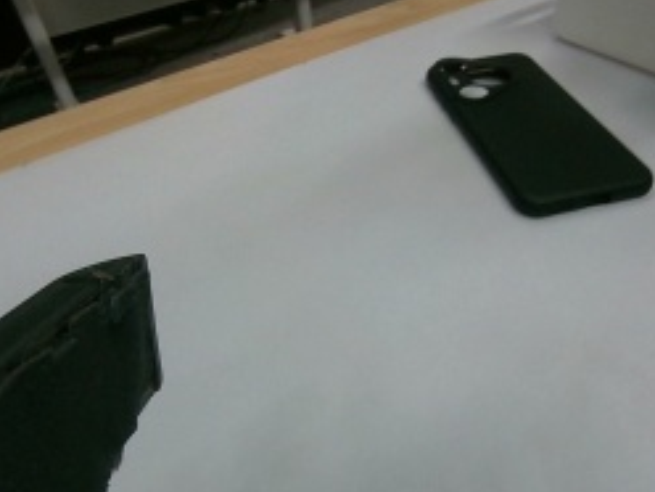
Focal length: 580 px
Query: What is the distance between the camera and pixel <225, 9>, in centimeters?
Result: Approximately 220.1 centimeters.
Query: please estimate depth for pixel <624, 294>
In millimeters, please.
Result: Approximately 238 millimeters.
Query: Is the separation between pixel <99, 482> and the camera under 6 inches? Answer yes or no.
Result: Yes.
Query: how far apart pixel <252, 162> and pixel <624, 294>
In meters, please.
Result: Approximately 0.213 meters.
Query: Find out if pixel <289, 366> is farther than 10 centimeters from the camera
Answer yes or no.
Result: Yes.
